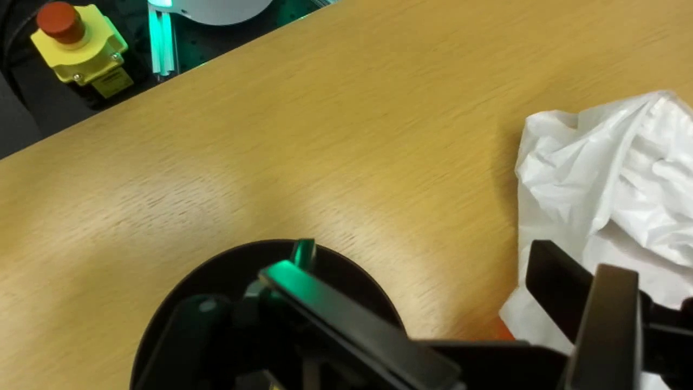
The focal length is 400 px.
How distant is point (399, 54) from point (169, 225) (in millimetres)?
260

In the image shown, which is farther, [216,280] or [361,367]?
[216,280]

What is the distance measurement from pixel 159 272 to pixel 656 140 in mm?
402

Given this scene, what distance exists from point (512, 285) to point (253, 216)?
8.83 inches

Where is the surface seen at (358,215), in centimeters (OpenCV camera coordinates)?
(0.9, 1.5, 34.0)

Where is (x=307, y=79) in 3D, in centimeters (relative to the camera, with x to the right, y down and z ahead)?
(-3.7, -10.9, 37.0)

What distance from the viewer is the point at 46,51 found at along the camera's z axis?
1.176 ft

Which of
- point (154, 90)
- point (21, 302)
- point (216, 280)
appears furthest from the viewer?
point (154, 90)

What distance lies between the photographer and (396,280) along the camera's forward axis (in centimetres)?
32.8

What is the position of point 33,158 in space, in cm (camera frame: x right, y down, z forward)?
(-26.6, -3.2, 33.7)

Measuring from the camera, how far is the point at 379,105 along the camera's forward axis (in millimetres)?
368

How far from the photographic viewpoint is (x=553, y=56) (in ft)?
1.29

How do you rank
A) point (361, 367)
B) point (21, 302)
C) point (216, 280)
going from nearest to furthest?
point (361, 367) → point (216, 280) → point (21, 302)

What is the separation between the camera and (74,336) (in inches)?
11.92

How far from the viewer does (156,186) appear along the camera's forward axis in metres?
0.34

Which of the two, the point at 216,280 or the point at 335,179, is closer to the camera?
the point at 216,280

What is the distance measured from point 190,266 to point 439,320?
0.20 meters

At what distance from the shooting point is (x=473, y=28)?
1.298ft

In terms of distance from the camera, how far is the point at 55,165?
1.104 feet

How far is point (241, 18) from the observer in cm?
43.0

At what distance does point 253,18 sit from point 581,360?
45.3 centimetres

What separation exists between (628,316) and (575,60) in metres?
0.37

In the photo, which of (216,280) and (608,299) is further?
(216,280)
